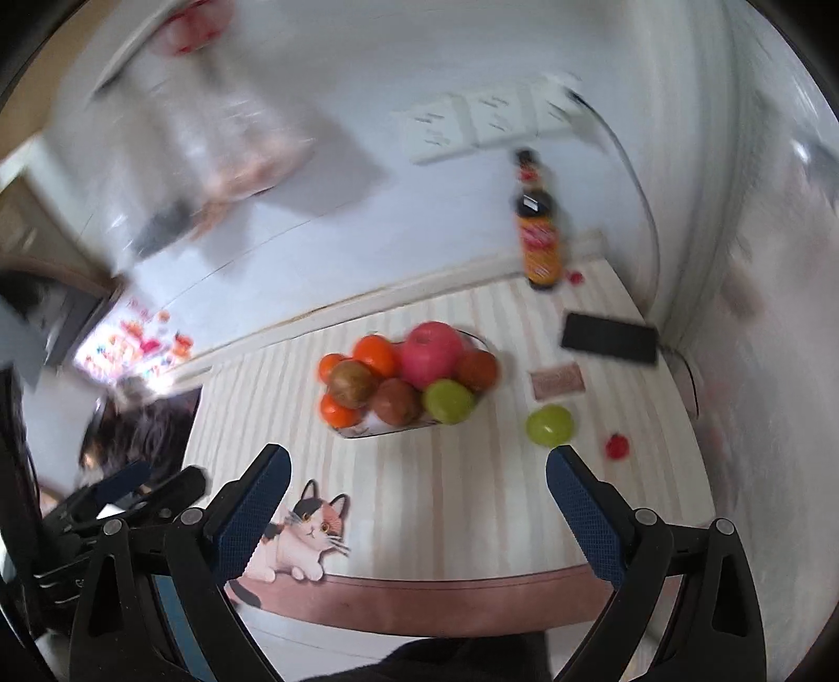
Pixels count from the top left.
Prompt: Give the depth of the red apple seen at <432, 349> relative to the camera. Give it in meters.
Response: 0.424 m or so.

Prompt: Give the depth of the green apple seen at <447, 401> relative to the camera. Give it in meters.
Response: 0.387 m or so.

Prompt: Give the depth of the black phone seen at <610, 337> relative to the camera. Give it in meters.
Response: 0.423 m or so.

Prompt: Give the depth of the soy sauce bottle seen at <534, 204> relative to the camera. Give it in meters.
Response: 0.397 m or so.

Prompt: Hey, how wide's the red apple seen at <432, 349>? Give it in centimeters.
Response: I'd put it at 7.9 cm.

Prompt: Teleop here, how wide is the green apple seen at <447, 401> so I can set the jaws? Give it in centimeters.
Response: It measures about 6.1 cm.

